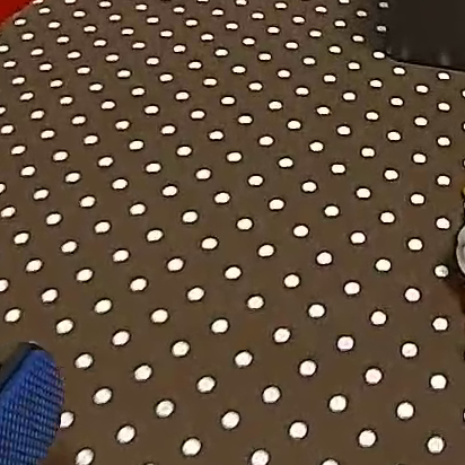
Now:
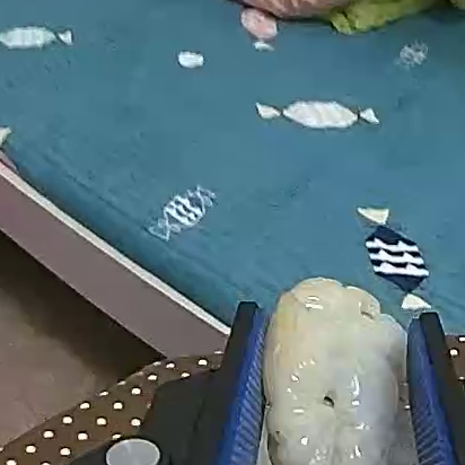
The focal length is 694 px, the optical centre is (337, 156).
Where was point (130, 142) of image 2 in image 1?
out of view
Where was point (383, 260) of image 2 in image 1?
out of view
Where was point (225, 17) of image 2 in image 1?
out of view
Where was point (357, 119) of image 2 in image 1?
out of view
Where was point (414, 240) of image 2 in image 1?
out of view
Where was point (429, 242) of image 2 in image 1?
out of view
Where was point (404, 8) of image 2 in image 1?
out of view
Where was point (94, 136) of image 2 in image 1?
out of view
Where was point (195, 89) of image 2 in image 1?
out of view
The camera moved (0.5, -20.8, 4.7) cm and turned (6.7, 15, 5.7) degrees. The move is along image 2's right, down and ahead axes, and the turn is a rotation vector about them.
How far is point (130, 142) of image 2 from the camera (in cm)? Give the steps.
In image 1: out of view, so can't triangulate
Estimated depth ≈ 90.2 cm
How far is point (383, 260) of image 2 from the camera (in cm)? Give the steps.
In image 1: out of view, so can't triangulate
Estimated depth ≈ 80.5 cm
